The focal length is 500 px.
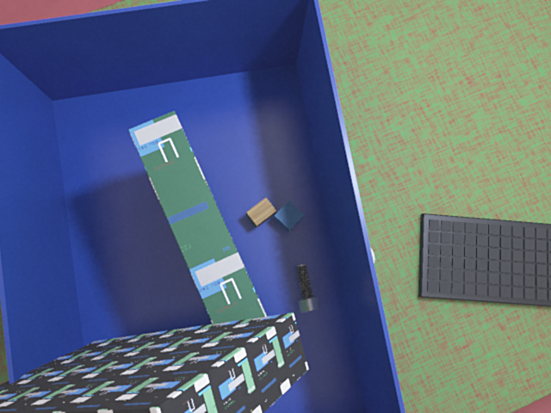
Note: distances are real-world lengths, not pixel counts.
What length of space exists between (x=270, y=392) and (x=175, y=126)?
1.009 ft

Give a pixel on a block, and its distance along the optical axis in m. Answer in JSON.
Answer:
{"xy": [261, 212], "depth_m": 0.743}

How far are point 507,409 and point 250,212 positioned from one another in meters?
0.489

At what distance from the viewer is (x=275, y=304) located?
29.80 inches

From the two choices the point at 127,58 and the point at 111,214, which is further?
the point at 111,214

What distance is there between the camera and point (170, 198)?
557 millimetres

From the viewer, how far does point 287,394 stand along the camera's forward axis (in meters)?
0.738

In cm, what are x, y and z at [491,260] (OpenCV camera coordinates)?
(33.5, 8.4, 77.0)

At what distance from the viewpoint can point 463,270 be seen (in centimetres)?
76.6

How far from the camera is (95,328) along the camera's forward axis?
741 mm

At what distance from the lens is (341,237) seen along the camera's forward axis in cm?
69.4

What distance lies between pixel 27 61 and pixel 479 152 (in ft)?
2.242

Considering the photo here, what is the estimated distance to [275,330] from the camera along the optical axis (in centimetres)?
45.6

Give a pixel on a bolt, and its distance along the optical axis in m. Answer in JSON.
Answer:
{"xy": [307, 297], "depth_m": 0.738}

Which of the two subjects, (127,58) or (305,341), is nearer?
(127,58)

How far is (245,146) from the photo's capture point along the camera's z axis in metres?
0.792

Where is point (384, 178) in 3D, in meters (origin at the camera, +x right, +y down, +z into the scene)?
(0.175, -0.045, 0.797)

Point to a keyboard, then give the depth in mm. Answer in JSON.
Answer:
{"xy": [513, 262], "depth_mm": 768}

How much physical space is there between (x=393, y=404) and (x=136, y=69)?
22.41 inches
